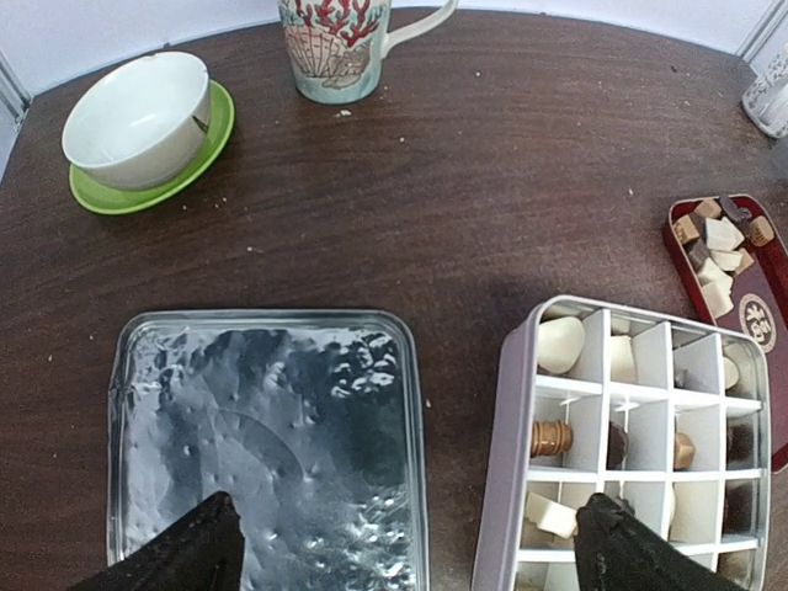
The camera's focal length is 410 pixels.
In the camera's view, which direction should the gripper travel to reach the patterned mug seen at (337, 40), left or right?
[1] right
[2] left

[2] left

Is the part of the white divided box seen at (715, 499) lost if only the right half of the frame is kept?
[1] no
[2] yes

[1] no

